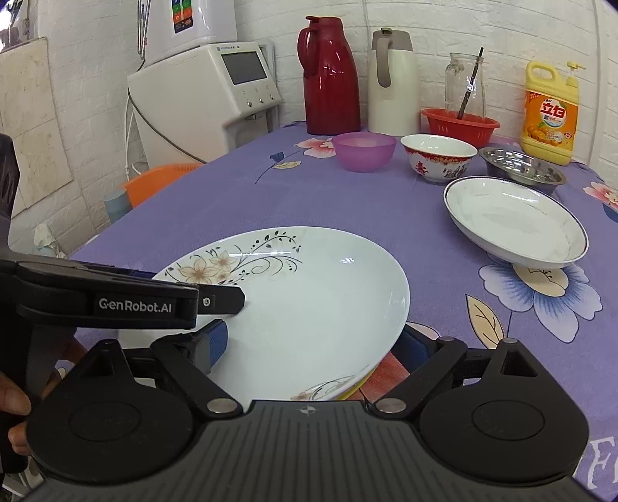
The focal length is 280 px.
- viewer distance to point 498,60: 48.5cm
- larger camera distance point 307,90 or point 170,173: point 170,173
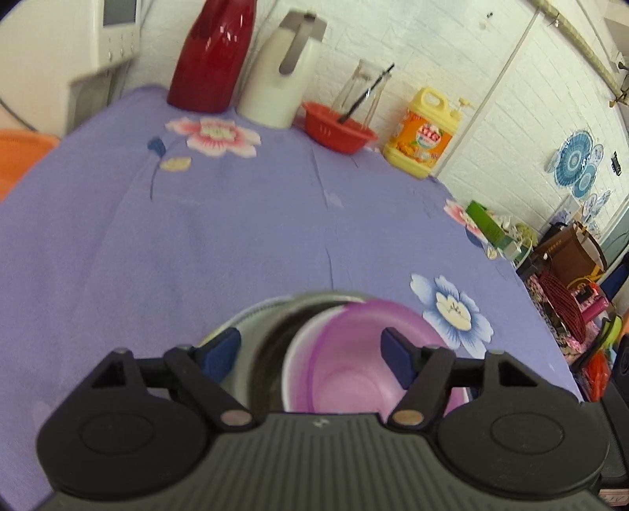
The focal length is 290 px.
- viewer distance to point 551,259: 95.6cm
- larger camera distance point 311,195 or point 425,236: point 425,236
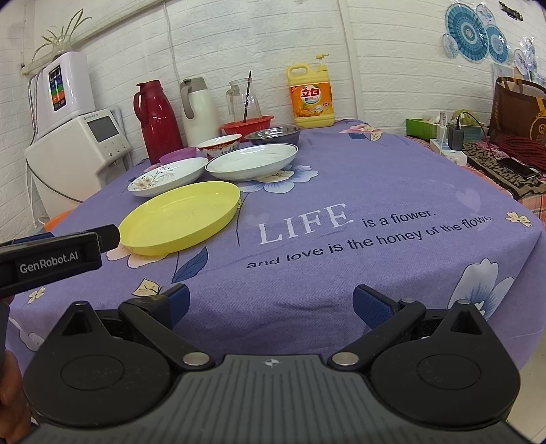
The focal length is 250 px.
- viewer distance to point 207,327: 17.8cm
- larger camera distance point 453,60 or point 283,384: point 453,60
